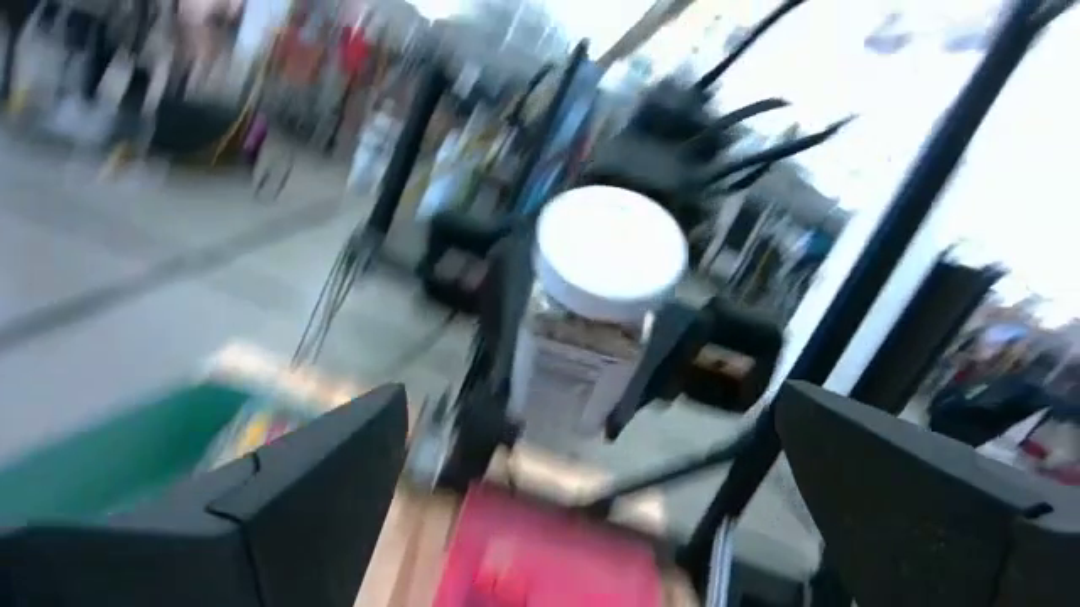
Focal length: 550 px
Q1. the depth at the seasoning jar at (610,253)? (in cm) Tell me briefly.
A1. Estimated at 16.5 cm.

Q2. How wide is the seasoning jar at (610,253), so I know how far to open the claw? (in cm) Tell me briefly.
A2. Somewhere near 3.9 cm.

